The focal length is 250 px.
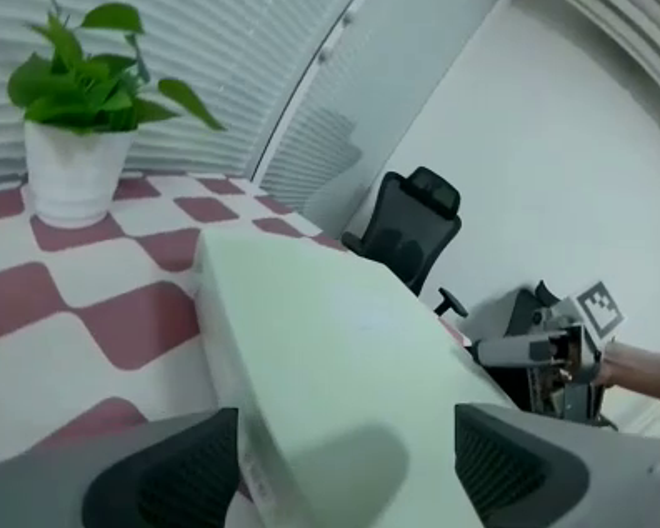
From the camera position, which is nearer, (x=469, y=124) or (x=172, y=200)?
(x=172, y=200)

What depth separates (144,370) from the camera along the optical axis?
0.446 feet

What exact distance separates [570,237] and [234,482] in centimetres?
221.2

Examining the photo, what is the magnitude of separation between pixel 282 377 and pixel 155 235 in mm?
233

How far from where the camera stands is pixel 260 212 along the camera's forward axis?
17.38 inches

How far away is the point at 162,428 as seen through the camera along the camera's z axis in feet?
0.173

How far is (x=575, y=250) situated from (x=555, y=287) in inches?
12.55

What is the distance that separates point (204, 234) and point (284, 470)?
170 mm

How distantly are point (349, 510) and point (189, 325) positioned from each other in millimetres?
170

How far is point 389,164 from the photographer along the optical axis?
1.590 metres

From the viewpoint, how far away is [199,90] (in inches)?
14.26

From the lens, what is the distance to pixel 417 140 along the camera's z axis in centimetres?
150.3

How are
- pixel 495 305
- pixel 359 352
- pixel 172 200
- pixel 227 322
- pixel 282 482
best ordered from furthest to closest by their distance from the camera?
1. pixel 495 305
2. pixel 172 200
3. pixel 359 352
4. pixel 227 322
5. pixel 282 482

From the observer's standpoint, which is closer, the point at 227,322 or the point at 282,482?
the point at 282,482

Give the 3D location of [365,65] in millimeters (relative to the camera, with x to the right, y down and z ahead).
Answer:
(98, -615, 672)

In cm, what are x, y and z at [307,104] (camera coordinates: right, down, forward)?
(-6.3, -41.2, 59.9)

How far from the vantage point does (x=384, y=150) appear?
1.366 metres

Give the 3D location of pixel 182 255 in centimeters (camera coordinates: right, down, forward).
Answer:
(-15.5, -1.1, 24.8)

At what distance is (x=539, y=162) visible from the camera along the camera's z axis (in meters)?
1.323

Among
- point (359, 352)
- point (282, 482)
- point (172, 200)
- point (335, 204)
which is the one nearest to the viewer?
point (282, 482)

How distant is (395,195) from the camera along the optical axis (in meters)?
1.332

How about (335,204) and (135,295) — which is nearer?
(135,295)

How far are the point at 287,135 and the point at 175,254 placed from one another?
49.7cm
